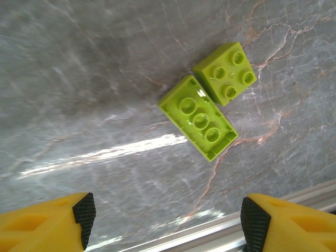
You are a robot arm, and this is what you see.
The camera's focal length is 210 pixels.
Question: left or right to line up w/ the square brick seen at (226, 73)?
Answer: Right

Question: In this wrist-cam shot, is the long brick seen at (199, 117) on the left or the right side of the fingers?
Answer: Right

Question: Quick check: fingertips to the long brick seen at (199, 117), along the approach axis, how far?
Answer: About 7.4cm

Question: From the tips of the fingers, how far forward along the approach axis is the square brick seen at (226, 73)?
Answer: About 6.9cm

